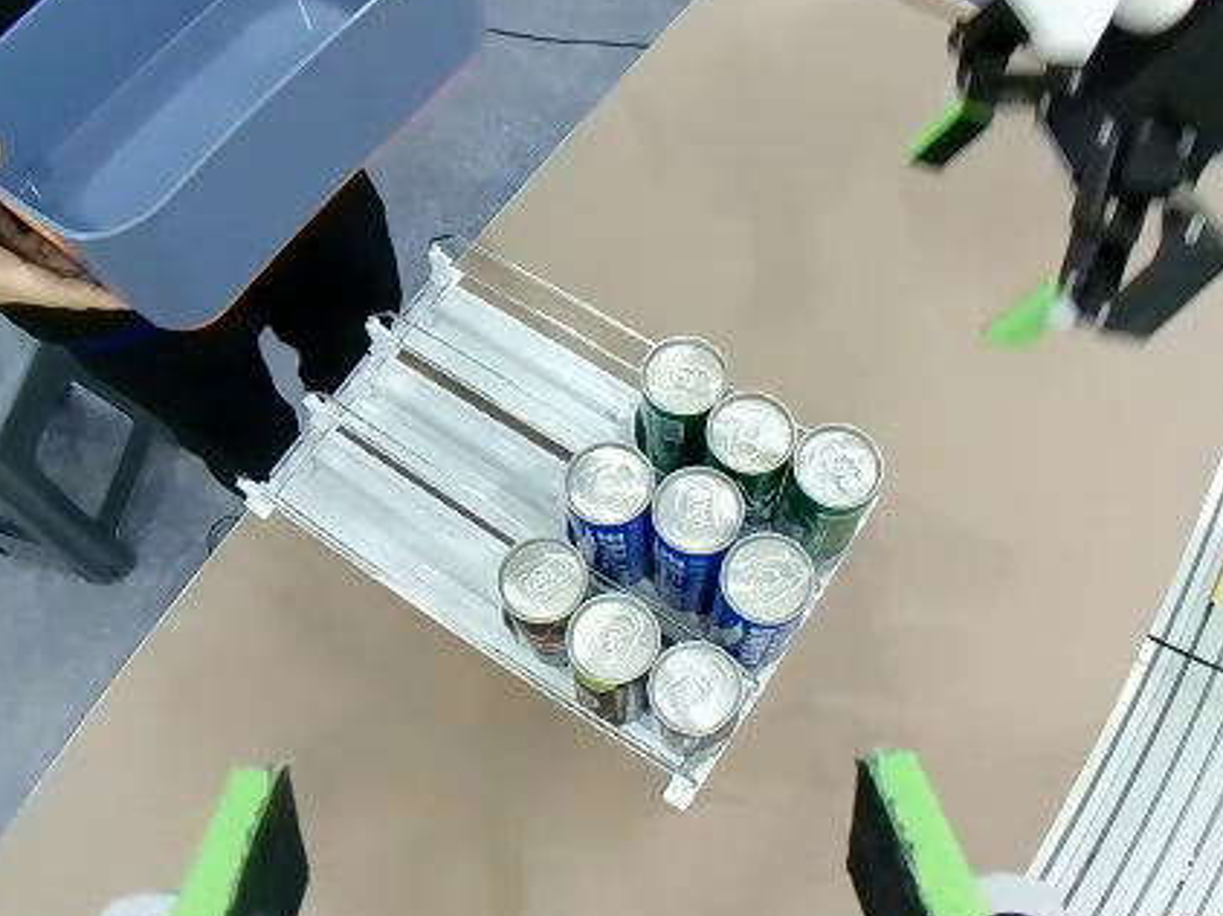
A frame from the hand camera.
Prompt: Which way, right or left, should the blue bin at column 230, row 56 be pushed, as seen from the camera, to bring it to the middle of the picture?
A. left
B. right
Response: B. right

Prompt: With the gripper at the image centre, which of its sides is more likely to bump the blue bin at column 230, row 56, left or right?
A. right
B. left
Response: B. left

